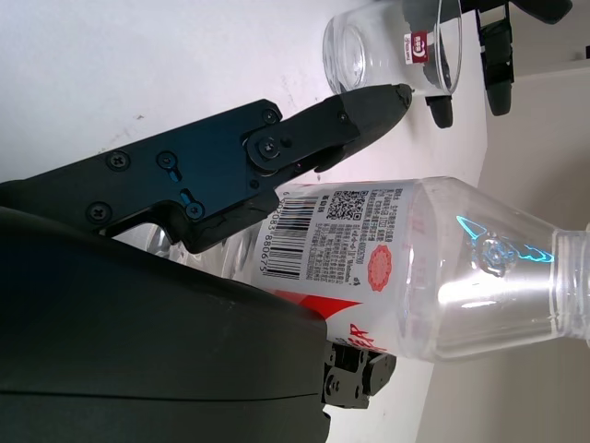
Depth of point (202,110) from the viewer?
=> 171 millimetres
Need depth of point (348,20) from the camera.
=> 240 millimetres
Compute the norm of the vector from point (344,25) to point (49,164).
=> 199 millimetres
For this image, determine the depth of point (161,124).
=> 154 millimetres
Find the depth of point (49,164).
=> 121 millimetres
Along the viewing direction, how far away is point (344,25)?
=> 241 millimetres
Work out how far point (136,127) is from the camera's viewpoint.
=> 145 millimetres
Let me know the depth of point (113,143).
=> 138 millimetres
